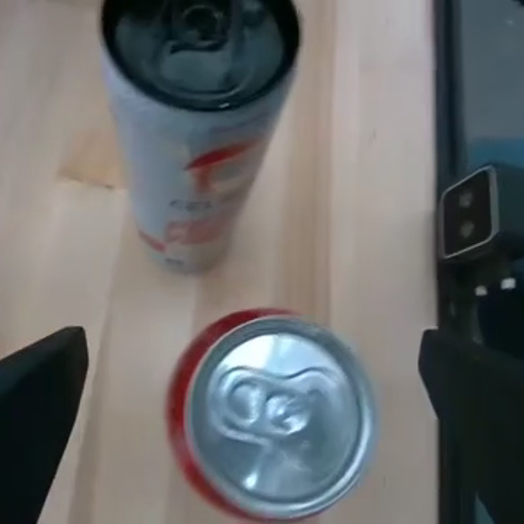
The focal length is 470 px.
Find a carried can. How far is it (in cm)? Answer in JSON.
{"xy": [271, 405], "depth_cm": 13.5}
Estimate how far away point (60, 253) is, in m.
0.26
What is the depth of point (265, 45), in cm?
12.6
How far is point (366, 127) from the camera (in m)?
0.30
